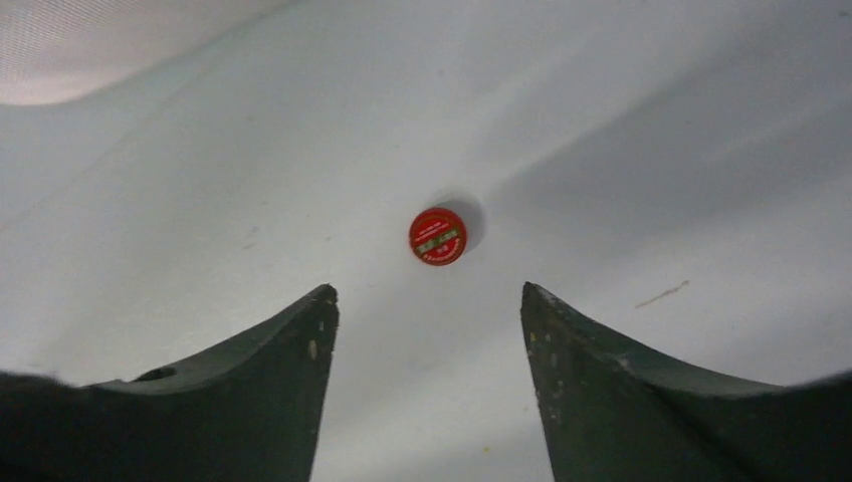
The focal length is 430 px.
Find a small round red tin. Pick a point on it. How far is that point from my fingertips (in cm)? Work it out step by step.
Where the fingertips would meet: at (428, 292), depth ≈ 14.9 cm
Small round red tin: at (438, 236), depth ≈ 19.0 cm
Ahead = object depth - fingertip depth = 19.0 - 14.9 = 4.1 cm
Right of the fingertips ≈ 0.4 cm
Down from the fingertips ≈ -2.0 cm
Straight-line distance = sqrt(ahead^2 + right^2 + down^2) = sqrt(4.1^2 + 0.4^2 + (-2.0)^2) = 4.6 cm
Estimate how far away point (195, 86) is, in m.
0.19
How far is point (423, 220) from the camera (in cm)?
19.1
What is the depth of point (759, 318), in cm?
19.5
